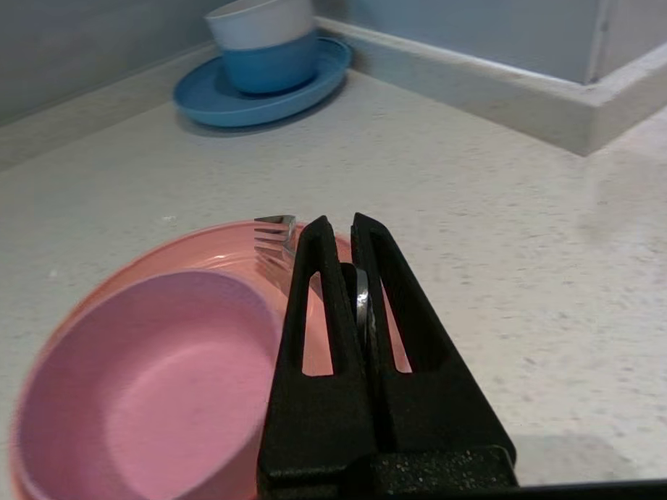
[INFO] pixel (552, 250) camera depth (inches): 12.3
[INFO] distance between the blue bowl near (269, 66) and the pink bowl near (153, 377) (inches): 14.4
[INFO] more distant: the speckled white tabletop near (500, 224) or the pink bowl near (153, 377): speckled white tabletop
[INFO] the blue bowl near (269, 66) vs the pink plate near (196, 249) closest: pink plate
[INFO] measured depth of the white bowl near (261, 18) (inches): 18.7
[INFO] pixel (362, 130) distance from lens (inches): 18.3
